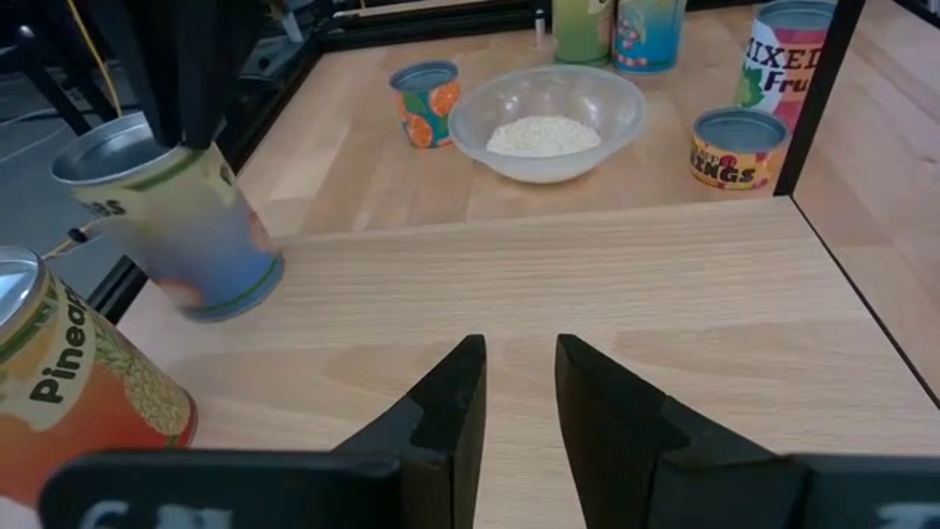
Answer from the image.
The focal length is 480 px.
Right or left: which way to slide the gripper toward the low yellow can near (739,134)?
Right.
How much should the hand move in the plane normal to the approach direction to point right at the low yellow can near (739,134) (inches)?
Right: 7.4 inches; up: 1.1 inches.
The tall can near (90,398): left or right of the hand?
Left.
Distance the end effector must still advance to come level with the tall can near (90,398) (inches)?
1.9 inches.
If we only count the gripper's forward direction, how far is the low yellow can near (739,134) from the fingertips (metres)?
0.272 metres.
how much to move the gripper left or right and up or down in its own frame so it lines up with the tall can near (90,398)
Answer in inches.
Left: 6.0 inches; down: 1.9 inches.
